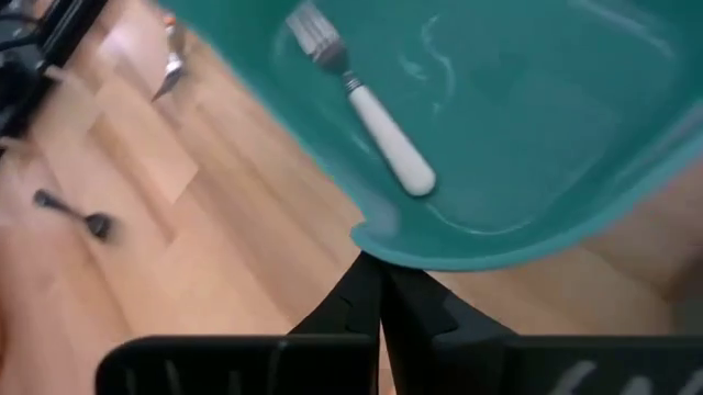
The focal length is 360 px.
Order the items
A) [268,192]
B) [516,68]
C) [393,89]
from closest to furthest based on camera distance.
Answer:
[516,68], [393,89], [268,192]

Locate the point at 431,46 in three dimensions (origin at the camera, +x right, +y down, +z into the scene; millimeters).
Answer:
(49, -93, 215)

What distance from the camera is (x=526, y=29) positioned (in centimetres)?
19.2

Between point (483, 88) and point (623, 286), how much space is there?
0.389 ft

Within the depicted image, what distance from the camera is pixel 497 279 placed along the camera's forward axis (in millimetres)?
183

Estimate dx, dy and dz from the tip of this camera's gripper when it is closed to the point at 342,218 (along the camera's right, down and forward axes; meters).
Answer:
(-0.015, -0.006, 0.120)

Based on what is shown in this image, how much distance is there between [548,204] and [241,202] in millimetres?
202

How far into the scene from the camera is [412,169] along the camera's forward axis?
0.622ft

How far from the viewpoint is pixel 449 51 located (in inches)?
8.26

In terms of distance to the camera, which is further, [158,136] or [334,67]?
[158,136]

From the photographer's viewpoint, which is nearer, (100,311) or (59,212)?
(100,311)

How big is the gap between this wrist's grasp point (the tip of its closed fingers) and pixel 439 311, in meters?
0.043

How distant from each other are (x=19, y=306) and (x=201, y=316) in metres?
0.251

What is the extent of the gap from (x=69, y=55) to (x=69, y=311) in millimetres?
320

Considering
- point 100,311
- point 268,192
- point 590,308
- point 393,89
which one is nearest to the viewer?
point 590,308

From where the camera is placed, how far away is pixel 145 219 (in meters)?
0.310

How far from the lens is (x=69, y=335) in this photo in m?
0.316

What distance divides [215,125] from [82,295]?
19.9 centimetres

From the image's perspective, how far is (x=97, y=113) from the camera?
386 millimetres

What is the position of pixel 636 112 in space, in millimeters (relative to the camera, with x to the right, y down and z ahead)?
(132, -40, 162)

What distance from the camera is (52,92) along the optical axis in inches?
17.37

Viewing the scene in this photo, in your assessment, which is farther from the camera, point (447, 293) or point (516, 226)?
point (516, 226)

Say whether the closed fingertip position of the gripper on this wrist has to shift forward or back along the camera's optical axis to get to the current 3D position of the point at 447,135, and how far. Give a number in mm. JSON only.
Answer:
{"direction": "forward", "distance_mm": 89}

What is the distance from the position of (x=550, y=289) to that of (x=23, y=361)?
0.450 metres

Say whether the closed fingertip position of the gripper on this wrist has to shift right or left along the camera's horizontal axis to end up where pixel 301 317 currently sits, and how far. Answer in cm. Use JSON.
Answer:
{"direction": "left", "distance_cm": 4.1}

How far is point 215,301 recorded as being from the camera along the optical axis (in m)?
0.256

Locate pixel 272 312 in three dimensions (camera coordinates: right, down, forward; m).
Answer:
(-0.050, 0.074, 0.234)
